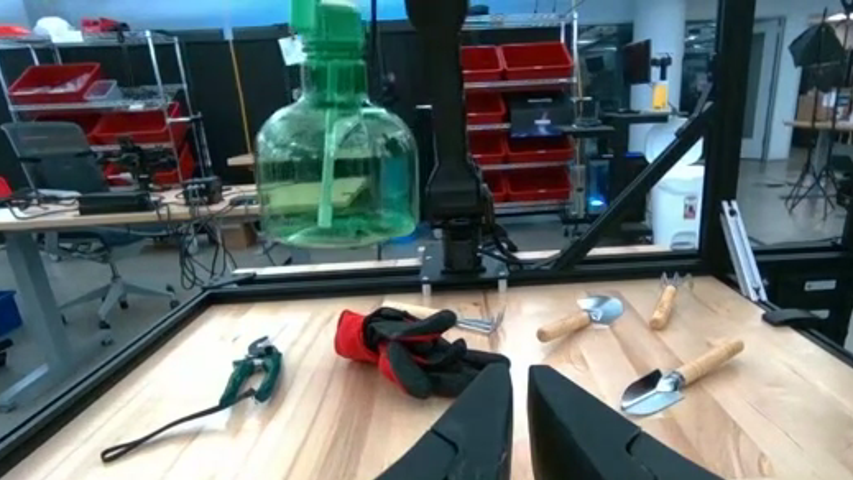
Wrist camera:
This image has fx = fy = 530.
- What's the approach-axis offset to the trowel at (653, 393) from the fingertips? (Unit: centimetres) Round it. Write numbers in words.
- thirty-one centimetres
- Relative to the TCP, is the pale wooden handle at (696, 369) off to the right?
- yes
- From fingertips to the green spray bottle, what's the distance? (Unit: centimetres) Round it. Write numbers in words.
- twenty centimetres
